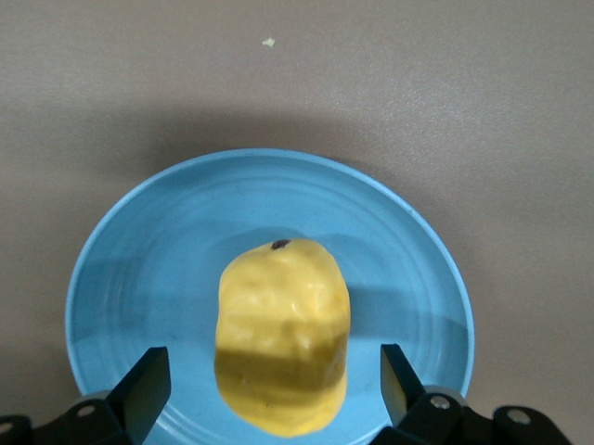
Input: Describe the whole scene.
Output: A lumpy, shiny yellow item that looks like a peeled potato sits on a round blue plate, with a shadow falling across it. The plate rests on a plain grey-beige surface with a tiny pale scrap beyond it. Two black gripper fingers reach in from the bottom corners, spread apart.
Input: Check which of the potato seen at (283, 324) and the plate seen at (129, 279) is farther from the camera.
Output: Farther: the plate
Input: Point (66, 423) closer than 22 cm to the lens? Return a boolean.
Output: True
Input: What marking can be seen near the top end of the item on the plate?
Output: There is a small dark brown spot near its top end.
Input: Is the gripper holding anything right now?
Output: No, nothing is gripped
